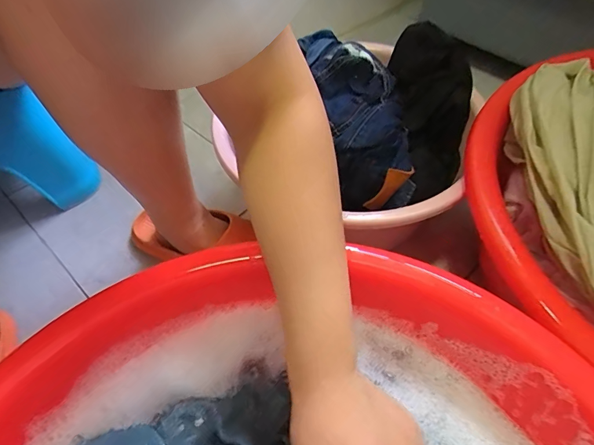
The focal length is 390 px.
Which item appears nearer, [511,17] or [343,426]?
[343,426]

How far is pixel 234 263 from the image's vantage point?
0.341 metres

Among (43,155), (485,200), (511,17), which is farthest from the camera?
(511,17)

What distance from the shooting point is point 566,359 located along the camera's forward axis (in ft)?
0.910

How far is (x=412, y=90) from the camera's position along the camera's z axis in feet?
1.678

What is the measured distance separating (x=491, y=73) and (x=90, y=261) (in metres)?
0.752

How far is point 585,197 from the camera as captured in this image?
325 millimetres

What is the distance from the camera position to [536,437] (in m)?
0.298

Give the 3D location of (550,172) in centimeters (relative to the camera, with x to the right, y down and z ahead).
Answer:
(23.3, -4.5, 35.7)

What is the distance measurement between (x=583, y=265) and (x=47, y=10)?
1.366ft

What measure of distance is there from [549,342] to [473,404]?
83 millimetres

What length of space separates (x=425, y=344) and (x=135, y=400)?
0.844 ft

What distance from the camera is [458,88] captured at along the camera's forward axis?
47.3 cm

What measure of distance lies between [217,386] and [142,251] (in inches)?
10.62

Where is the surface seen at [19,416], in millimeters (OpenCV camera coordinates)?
(-206, 144, 282)

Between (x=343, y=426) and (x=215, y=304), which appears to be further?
(x=215, y=304)

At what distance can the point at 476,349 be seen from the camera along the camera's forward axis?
31.3cm

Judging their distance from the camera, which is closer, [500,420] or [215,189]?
[500,420]

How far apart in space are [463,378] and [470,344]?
4.0 centimetres

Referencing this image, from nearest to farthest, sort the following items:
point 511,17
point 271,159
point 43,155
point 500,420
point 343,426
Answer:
point 343,426, point 271,159, point 500,420, point 43,155, point 511,17

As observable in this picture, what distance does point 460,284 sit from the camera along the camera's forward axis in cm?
32.2

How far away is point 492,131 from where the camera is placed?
43.2 centimetres

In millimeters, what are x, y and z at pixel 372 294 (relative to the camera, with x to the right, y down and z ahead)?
(67, 65, 341)
